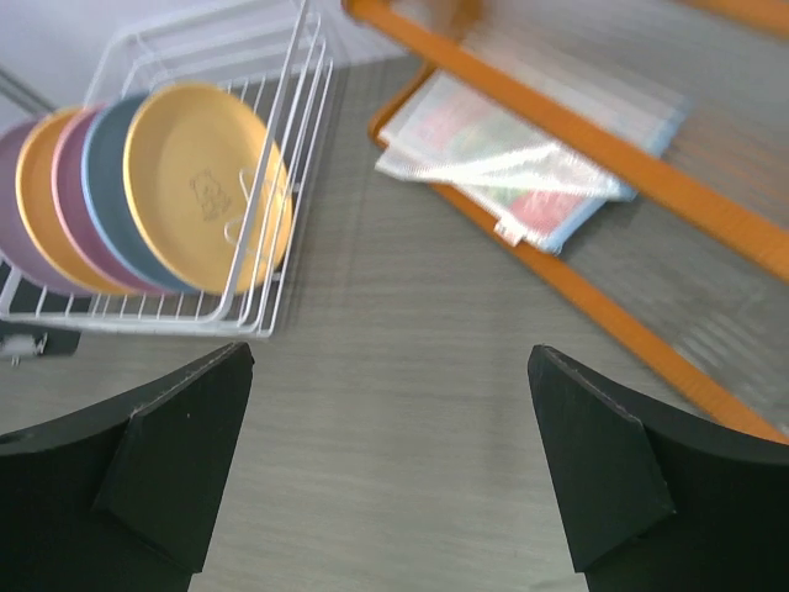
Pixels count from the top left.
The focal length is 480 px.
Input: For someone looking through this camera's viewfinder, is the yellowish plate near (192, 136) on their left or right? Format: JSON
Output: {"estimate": "left"}
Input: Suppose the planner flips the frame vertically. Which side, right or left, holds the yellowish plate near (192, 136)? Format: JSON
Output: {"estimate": "left"}
